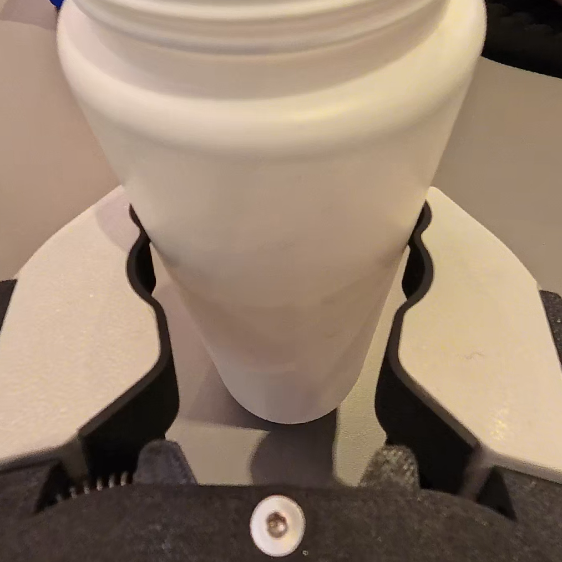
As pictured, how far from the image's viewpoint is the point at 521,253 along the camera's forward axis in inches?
10.43

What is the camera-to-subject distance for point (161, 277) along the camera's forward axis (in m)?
0.255

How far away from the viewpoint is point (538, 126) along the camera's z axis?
0.291 metres

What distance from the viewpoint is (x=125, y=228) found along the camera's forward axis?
102 millimetres

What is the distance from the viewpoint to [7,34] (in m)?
0.302

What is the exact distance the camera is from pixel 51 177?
0.886ft

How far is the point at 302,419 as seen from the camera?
0.181 m
